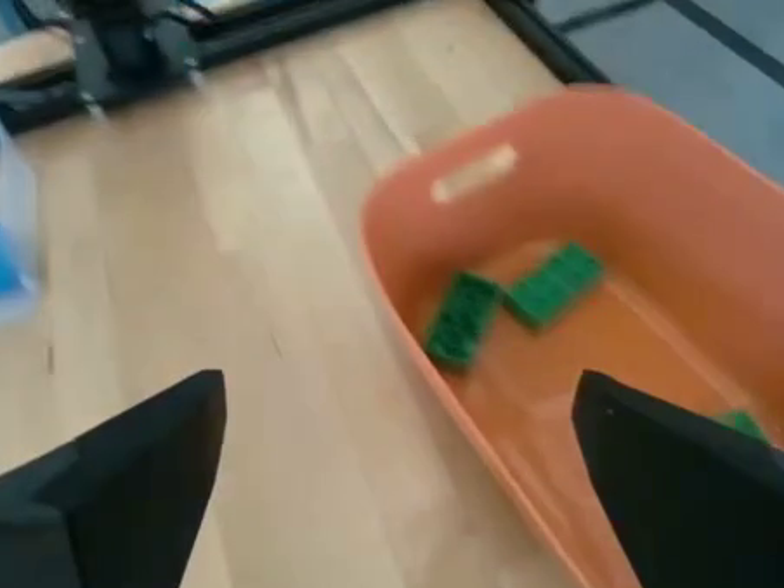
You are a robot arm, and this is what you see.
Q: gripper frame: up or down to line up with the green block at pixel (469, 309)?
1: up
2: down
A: 2
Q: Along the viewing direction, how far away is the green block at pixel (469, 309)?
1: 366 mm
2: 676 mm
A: 1
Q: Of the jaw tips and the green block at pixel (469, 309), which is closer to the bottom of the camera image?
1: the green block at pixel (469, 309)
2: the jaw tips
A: 2
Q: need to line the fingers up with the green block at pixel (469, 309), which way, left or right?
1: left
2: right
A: 2
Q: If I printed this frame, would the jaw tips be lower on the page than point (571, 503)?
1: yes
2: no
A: 2
